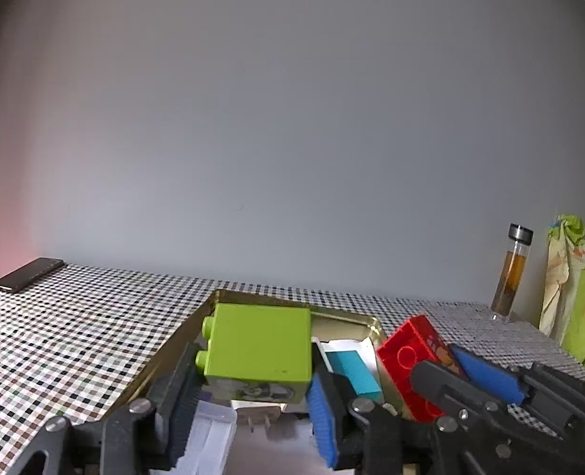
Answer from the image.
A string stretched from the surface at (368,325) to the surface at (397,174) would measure 32.9 centimeters.
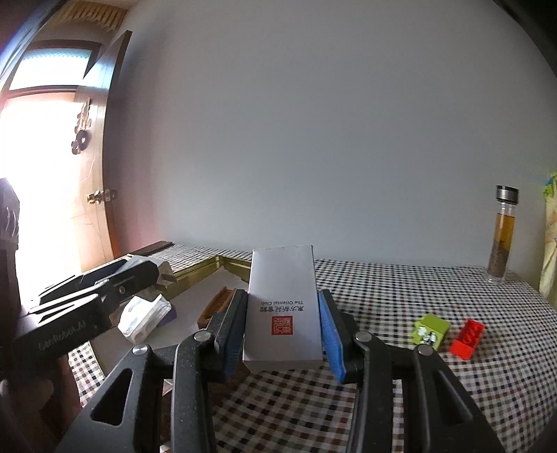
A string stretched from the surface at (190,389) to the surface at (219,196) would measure 60.4 centimeters.
